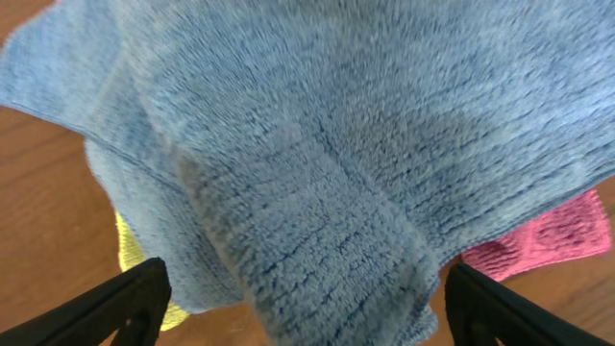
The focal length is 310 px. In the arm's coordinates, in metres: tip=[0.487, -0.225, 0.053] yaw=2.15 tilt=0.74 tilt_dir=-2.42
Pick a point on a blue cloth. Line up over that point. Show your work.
Blue cloth: at (333, 137)
Spot straight below the gripper: (303, 286)
Offset right in the image: about 0.010 m
Offset up in the image: about 0.050 m
Image right, in the arm's axes = (cos(yaw), sin(yaw)) = (cos(2.15), sin(2.15)) = (-0.547, 0.837)
Image up, in the arm's axes = (-sin(yaw), cos(yaw)) = (-0.837, -0.547)
Move = offset right * image right + offset up * image up = 0.010 * (-0.547, 0.837) + 0.050 * (-0.837, -0.547) = (-0.047, -0.019) m
New position = tip + move = (0.487, -0.225) + (-0.047, -0.019) = (0.440, -0.244) m
Distance to move = sqrt((-0.047)^2 + (-0.019)^2) = 0.051 m
Lined up before moving (within 0.02 m)? 0.051 >= 0.02, so no
